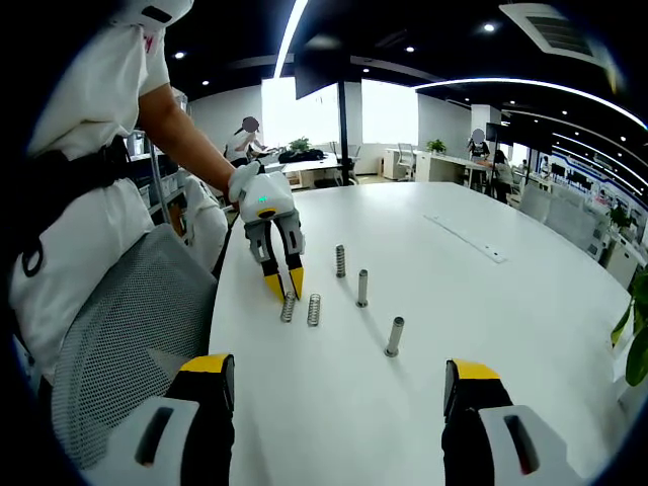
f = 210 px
Which one is deeper in the image, the spot at pixel (452, 164) or the pins located at (362, 288)?
A) the pins located at (362, 288)
B) the spot at pixel (452, 164)
=> B
How far away from the viewer does the spot at pixel (461, 241) sit?
A) 0.126 m
B) 0.245 m
C) 0.476 m
D) 0.065 m
=> C
Where along the depth axis is the spot at pixel (428, 362), counting from the camera?
A) 0.411 m
B) 0.220 m
C) 0.117 m
=> B
Quick one: depth of the spot at pixel (396, 115)?
A) 7.124 m
B) 20.161 m
C) 4.235 m
D) 11.985 m
=> C
